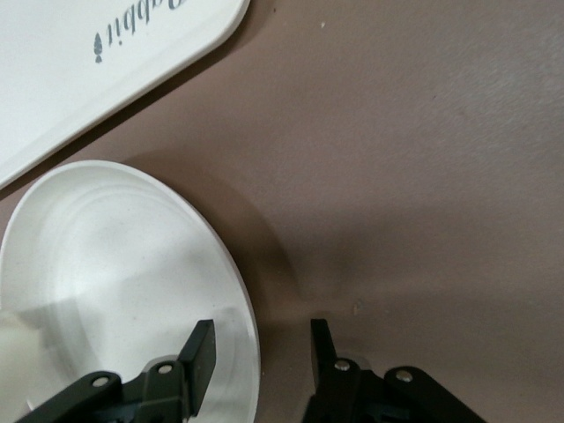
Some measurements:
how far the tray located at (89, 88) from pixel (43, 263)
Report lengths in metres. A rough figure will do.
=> Approx. 0.12 metres.
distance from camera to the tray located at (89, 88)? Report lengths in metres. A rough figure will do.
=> Approx. 0.20 metres.
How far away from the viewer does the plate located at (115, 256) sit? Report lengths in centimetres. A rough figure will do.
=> Approx. 21 centimetres.
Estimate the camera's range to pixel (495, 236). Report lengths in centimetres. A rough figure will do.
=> Approx. 13 centimetres.
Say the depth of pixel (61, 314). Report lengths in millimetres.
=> Approx. 239 millimetres.
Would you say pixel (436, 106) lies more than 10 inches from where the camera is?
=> No.
